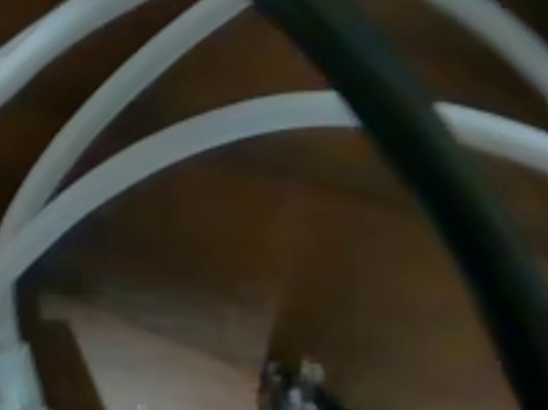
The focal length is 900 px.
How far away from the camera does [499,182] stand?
0.317 ft

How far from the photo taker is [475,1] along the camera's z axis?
3.37 inches

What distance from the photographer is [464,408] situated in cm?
10.5

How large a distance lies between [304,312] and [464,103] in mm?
26

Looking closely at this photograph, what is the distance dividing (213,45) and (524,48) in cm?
2.8

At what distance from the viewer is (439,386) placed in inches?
4.09

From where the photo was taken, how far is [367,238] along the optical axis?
0.315 feet

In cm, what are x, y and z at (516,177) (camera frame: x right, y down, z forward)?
(2.3, -0.3, 9.7)

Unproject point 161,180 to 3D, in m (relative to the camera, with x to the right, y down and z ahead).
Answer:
(-0.011, -0.002, 0.089)

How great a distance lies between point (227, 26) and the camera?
3.33 inches

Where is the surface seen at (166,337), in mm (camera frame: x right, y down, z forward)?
(-12, 14, 95)

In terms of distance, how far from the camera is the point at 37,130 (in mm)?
84

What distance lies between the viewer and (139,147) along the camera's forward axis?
0.278 feet

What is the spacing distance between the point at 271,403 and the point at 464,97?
3.7 centimetres

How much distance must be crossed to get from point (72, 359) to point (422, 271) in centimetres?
3.7

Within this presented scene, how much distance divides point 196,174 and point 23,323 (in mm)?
24

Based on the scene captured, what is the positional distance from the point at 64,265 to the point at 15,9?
2.7 cm

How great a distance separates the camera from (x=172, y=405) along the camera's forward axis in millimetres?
98
